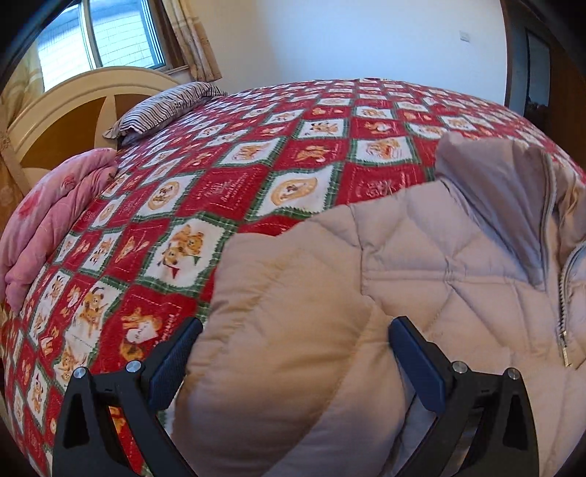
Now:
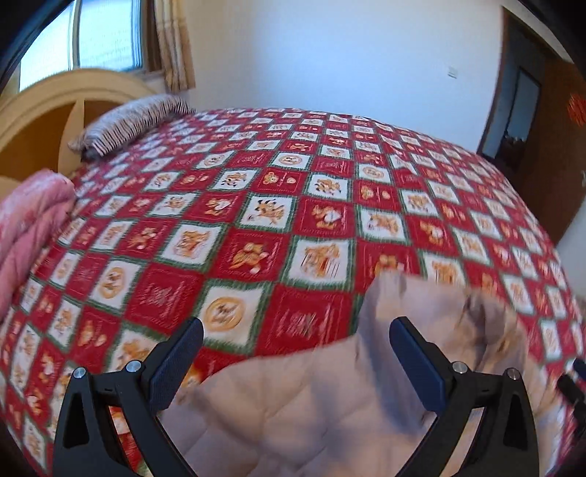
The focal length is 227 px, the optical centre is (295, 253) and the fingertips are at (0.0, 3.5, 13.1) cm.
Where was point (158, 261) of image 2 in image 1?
[216, 167]
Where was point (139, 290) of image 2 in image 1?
[195, 191]
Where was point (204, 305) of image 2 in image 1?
[271, 189]
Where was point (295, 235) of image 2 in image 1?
[353, 139]
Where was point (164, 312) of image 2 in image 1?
[225, 195]
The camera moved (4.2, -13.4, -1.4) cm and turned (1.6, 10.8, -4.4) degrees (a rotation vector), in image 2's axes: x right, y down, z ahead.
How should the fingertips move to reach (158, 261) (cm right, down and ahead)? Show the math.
In image 1: (216, 167)
Lens distortion: too large to triangulate
Depth by eye: about 28.1 cm
Right of the camera: about -19.5 cm
Down from the camera: about 1.2 cm
From the fingertips = (right, down, depth) - fingertips = (-19.5, 1.2, 28.1) - (0.0, 3.5, 13.1) = (-19.5, -2.3, 15.0) cm
Between the fingers? no
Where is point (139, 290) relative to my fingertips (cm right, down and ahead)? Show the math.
In image 1: (195, 191)
Lens distortion: too large to triangulate
Depth by eye: about 24.9 cm
Right of the camera: about -20.9 cm
Down from the camera: about 5.0 cm
From the fingertips = (right, down, depth) - fingertips = (-20.9, 5.0, 24.9) - (0.0, 3.5, 13.1) = (-20.9, 1.5, 11.8) cm
Between the fingers? no
